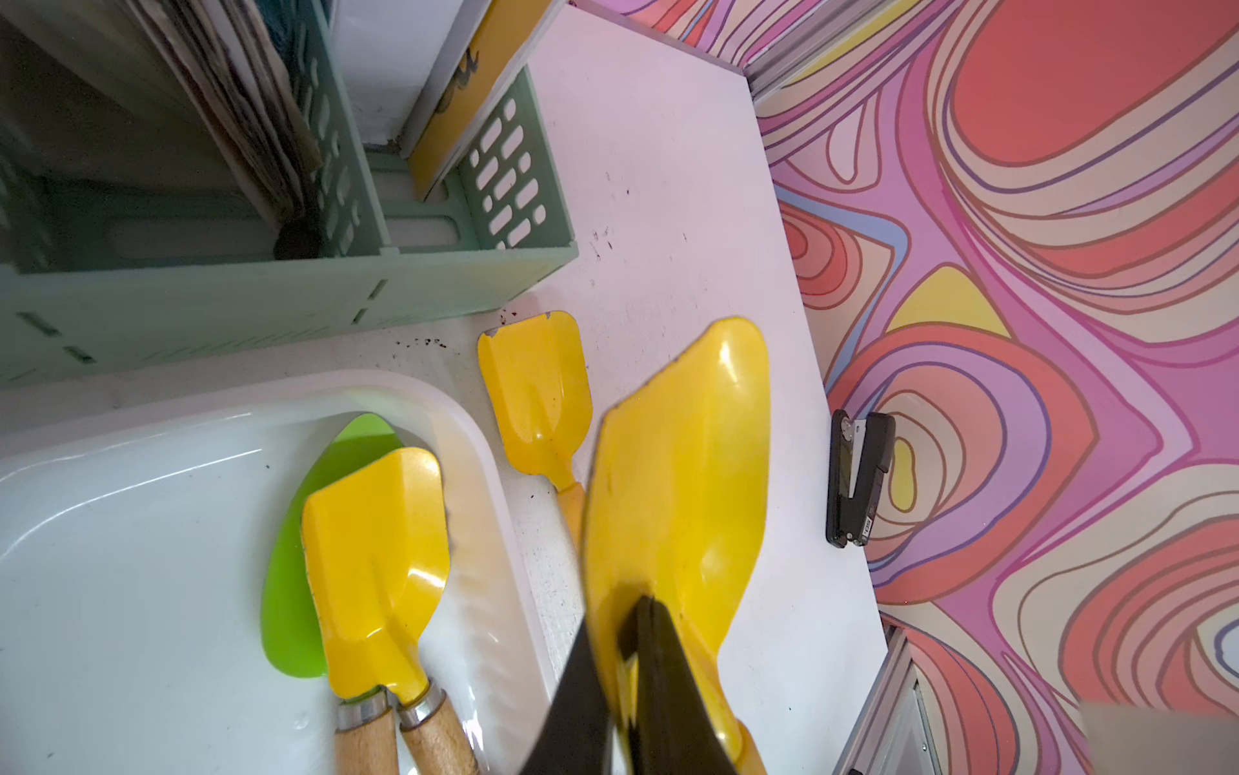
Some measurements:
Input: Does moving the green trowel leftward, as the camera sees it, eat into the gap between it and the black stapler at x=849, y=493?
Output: no
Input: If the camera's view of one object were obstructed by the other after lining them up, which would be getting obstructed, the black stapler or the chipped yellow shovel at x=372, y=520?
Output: the black stapler
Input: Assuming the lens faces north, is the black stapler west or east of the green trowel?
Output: east
